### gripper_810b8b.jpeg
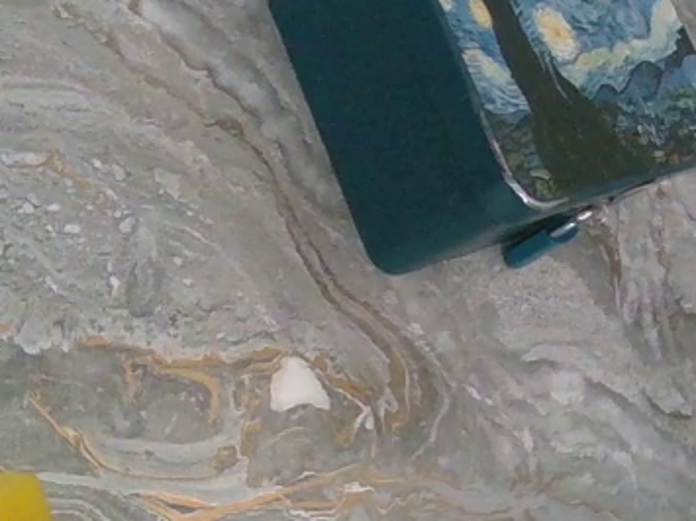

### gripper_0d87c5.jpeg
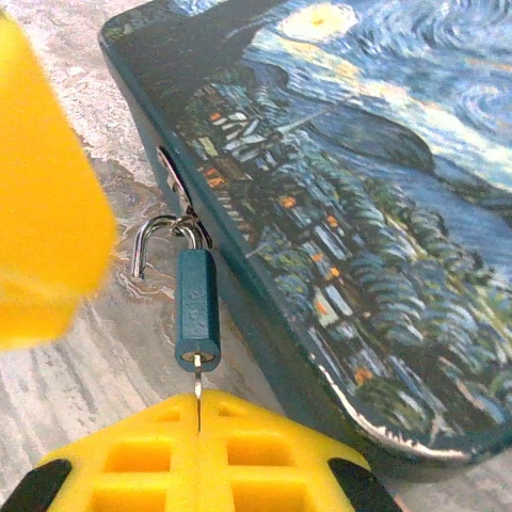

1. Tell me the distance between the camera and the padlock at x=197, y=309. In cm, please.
9.6
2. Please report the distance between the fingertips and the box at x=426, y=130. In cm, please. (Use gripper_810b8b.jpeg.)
17.0
